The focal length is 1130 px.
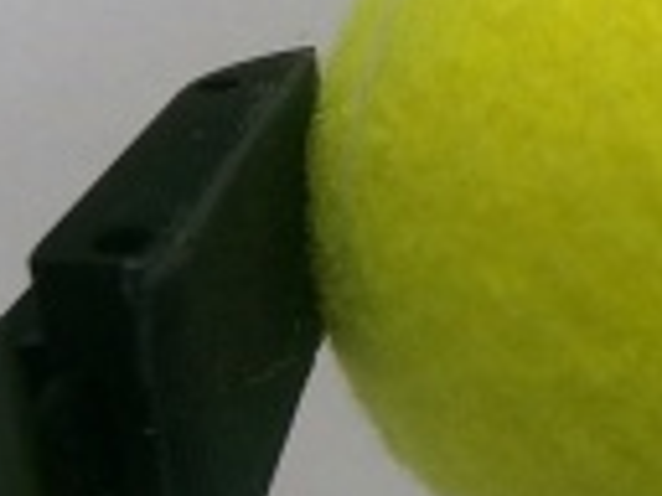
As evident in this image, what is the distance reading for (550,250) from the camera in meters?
0.063

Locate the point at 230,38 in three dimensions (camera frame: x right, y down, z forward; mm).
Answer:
(-21, -46, 260)

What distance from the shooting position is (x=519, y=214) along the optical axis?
0.063 meters

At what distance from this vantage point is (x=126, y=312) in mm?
78

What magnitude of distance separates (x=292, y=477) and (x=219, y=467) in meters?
0.122

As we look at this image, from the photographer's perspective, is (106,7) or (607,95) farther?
(106,7)

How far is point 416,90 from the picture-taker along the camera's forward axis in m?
0.068

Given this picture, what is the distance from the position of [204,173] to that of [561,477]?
3.6 centimetres

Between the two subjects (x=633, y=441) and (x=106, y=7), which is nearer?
(x=633, y=441)

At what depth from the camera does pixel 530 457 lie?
0.224ft

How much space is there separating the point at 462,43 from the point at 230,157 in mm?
27

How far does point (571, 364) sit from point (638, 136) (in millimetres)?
14

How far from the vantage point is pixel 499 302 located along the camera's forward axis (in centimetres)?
6.5

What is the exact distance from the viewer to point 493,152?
0.064 metres

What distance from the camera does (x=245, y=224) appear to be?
8.8cm

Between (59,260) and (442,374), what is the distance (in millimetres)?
26

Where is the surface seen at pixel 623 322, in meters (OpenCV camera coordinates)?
(0.016, 0.004, 0.061)

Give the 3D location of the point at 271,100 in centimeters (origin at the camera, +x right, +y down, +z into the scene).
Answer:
(-0.4, -1.2, 9.6)

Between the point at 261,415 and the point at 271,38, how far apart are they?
178 mm

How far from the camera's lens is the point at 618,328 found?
0.061 metres
